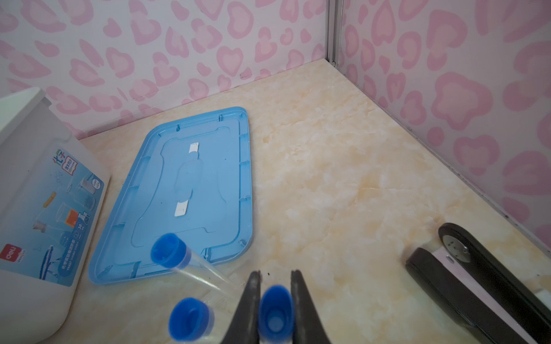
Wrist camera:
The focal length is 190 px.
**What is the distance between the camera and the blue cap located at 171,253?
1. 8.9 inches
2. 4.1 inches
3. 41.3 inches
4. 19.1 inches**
2. 4.1 inches

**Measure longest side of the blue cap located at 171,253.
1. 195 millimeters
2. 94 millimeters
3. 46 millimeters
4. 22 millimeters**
4. 22 millimeters

